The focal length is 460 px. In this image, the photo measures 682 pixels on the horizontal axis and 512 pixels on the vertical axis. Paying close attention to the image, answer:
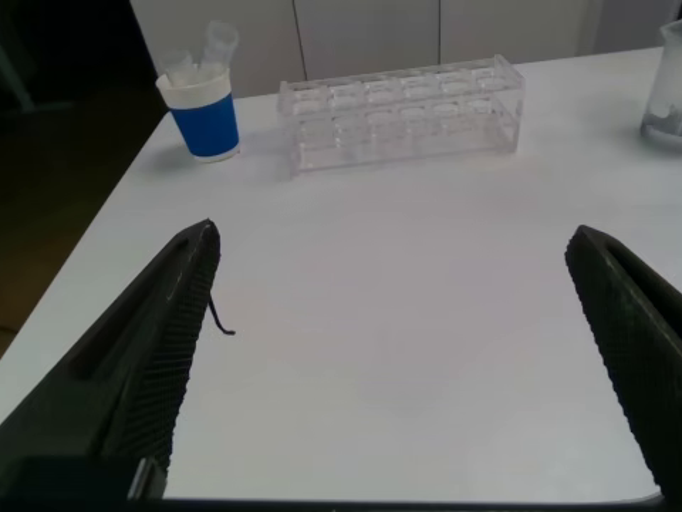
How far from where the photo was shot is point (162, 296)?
0.297ft

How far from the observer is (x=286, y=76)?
1337 millimetres

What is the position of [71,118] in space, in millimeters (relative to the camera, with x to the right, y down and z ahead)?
(-1675, -855, 2873)

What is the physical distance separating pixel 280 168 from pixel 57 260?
5.281 ft

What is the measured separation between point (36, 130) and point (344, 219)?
311.3cm

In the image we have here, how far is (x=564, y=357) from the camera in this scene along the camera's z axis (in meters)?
0.280

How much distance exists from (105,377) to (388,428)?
0.691 feet

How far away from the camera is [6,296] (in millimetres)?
1620

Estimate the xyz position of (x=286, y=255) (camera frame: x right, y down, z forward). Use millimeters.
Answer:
(-45, -1, 387)

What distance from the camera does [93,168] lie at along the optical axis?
2317mm

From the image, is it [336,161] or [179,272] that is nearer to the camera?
[179,272]

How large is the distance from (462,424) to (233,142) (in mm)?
402

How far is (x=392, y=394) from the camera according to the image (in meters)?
0.277

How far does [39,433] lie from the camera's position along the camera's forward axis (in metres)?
0.066

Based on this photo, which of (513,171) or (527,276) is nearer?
(527,276)

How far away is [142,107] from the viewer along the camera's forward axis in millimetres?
2846

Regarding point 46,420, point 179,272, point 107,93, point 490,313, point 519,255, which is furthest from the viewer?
point 107,93

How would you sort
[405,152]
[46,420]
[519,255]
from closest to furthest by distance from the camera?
[46,420] < [519,255] < [405,152]

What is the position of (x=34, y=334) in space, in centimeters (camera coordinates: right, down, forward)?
(-23.4, 6.0, 35.3)

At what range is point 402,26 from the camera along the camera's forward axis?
1.271 metres

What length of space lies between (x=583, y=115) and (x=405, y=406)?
0.415m

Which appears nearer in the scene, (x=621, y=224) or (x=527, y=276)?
(x=527, y=276)

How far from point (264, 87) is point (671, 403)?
1395mm
